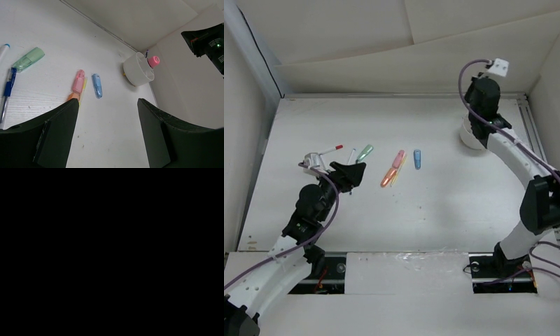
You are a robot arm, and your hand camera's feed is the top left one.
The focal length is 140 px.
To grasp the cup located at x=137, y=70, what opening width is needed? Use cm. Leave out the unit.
11.2
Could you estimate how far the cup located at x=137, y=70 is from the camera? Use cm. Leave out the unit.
57.8
